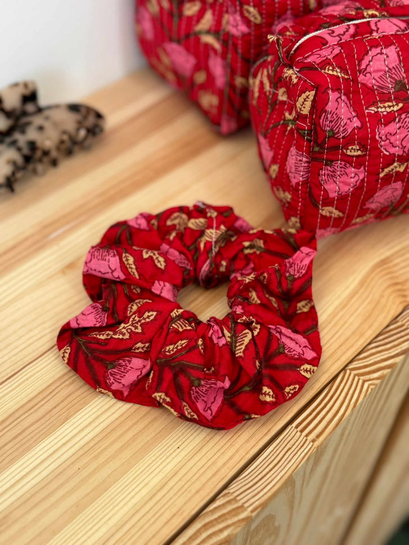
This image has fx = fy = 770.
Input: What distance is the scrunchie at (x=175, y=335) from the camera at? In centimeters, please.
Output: 35.3 centimeters.
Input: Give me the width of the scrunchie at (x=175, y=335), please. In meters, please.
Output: 0.115 meters.
